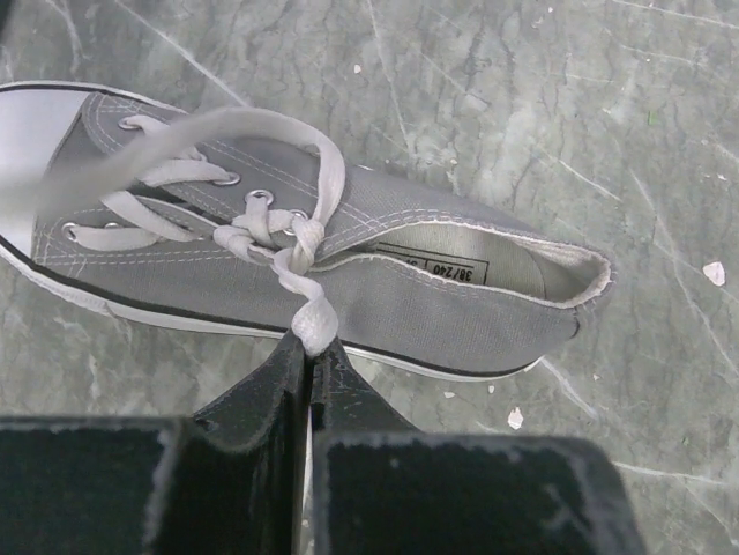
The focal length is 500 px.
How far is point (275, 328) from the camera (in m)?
0.193
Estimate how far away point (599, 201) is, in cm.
21.8
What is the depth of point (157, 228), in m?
0.174
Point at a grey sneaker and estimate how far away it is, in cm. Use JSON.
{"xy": [457, 294], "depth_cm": 16.3}
